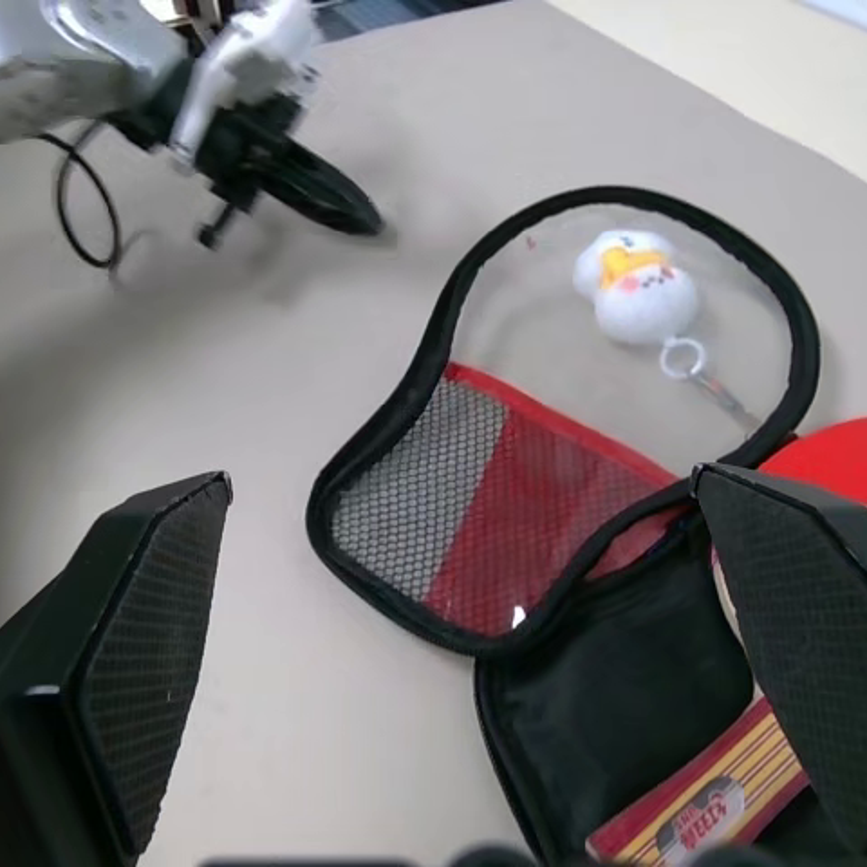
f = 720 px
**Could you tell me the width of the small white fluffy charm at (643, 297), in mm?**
~44 mm

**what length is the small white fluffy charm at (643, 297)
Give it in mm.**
~69 mm

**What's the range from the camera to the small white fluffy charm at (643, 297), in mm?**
~362 mm

